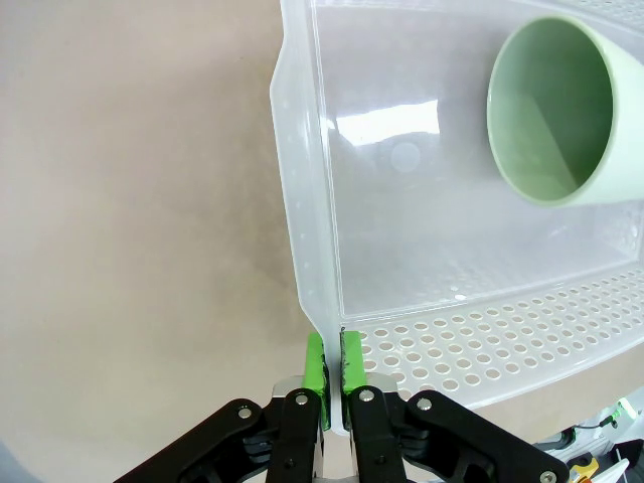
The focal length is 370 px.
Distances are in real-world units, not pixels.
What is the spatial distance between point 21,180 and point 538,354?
307mm

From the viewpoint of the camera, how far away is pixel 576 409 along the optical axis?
28.6 cm

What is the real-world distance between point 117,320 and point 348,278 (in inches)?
5.63

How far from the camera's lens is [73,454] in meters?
0.243

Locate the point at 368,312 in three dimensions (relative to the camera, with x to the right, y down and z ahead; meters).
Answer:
(0.027, 0.038, 0.208)

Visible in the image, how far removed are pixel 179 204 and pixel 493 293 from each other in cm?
19.2

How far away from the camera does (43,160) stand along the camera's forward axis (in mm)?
158

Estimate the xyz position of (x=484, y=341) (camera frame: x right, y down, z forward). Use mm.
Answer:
(88, 51, 179)

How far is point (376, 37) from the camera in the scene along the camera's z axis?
0.505 ft

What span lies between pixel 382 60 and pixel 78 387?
0.955 feet

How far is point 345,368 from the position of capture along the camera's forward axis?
119 millimetres

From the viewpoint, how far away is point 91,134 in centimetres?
15.7

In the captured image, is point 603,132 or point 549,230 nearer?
point 603,132

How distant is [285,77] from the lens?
9.5 cm

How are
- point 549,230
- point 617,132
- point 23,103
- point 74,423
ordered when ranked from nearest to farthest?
point 617,132
point 23,103
point 549,230
point 74,423

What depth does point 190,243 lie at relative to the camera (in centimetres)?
18.4

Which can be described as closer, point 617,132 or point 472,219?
point 617,132

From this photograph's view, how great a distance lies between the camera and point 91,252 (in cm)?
18.0

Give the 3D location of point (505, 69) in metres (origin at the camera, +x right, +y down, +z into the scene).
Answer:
(0.095, -0.091, 0.156)

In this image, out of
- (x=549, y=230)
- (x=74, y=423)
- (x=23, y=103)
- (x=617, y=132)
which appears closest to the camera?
(x=617, y=132)

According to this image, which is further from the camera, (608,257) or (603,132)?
(608,257)

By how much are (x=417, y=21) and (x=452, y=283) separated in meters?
0.147

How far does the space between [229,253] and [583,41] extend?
0.200 meters
